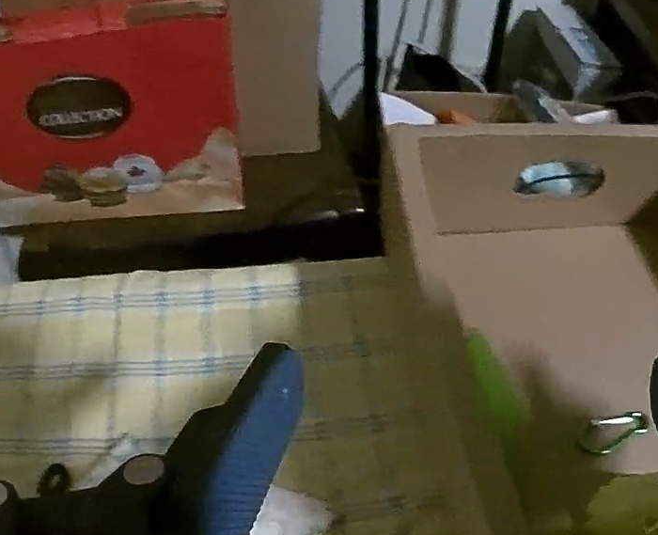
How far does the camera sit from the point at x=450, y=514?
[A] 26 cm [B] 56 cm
A
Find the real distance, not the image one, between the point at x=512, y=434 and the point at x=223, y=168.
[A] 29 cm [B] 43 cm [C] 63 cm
B
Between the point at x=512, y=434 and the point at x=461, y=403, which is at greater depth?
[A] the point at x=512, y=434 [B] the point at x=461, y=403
A
